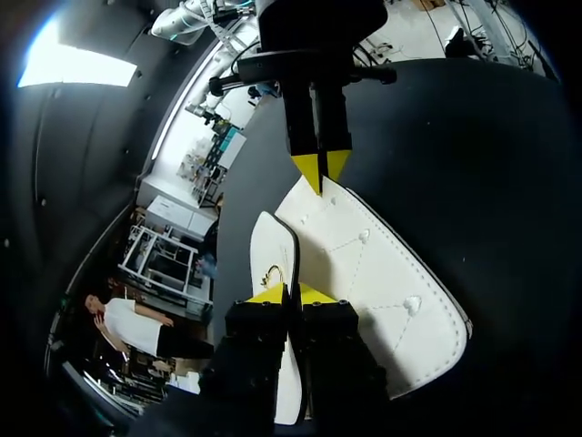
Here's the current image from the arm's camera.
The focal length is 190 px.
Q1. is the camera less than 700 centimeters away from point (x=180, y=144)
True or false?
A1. True.

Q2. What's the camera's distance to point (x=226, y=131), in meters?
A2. Around 4.432 meters.

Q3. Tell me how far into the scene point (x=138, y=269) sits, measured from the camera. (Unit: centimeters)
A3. Around 258.5 centimeters.

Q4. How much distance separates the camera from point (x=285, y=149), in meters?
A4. Around 0.485 meters.

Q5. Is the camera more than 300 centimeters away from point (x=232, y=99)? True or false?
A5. True.

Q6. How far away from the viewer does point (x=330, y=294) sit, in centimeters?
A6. Around 11.9 centimeters.

